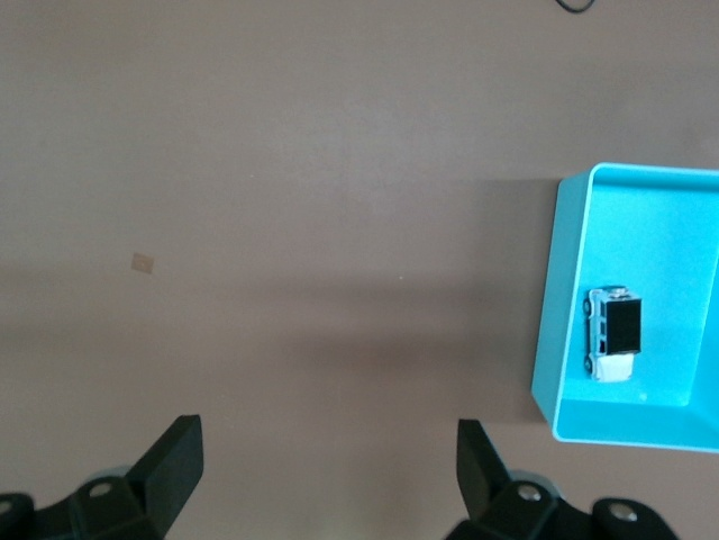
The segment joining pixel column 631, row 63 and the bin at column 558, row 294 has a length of 30 centimetres.
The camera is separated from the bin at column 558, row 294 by 53 centimetres.
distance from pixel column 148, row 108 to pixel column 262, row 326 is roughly 32 centimetres
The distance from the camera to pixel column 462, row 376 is 60 centimetres.
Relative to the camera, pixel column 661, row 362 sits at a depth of 60 centimetres.
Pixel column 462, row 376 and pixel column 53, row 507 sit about 55 centimetres from each other.
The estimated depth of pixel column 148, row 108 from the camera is 56 centimetres.
